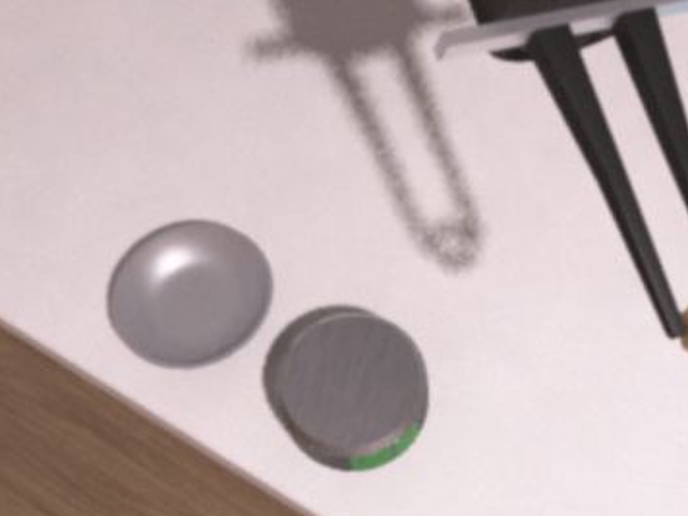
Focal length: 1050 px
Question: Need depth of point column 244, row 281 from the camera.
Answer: I'd say 653 mm.

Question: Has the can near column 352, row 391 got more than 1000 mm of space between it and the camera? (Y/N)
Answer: N.

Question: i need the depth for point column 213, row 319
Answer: I'd say 645 mm.

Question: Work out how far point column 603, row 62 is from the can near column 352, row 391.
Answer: My estimate is 303 mm.

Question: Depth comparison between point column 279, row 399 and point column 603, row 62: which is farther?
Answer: It's point column 603, row 62.

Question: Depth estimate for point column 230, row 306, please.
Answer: Approximately 648 mm.

